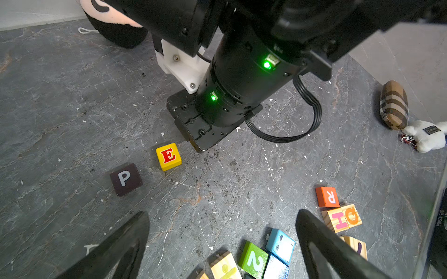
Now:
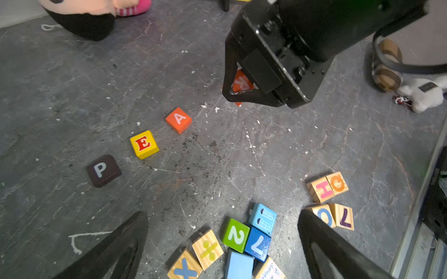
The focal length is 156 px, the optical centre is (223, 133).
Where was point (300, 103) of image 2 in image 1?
moved
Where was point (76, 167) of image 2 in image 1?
[98, 173]
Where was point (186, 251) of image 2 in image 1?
[204, 274]
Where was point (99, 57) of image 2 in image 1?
[129, 64]
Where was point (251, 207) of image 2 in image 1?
[268, 232]
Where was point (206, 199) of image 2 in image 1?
[225, 220]
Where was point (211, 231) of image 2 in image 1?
[230, 255]
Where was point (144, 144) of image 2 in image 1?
[169, 156]
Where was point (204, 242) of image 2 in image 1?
[223, 266]
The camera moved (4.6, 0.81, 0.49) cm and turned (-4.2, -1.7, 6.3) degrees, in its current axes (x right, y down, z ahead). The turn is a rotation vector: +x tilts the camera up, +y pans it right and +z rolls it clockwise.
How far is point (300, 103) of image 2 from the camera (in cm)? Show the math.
Match in image 1: it moved, so can't triangulate
Depth by eye ≈ 10.0 cm
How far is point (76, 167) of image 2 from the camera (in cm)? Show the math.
Match in image 1: (98, 173)
Lens distortion: small
Without the rotation = (98, 173) rotated by (4.2, 1.7, -6.3) degrees = (112, 173)
Parallax in x = 112 − 76 = 36 px
Pixels from centre = 112 − 223 = -111 px
Depth = (focal length × move right − pixels from centre × move ahead) ÷ parallax = (156 × 4.6 − (-111) × 0.49) ÷ 36 = (717.6 − (-54.39)) ÷ 36 = 771.99 ÷ 36 = 21.4 cm
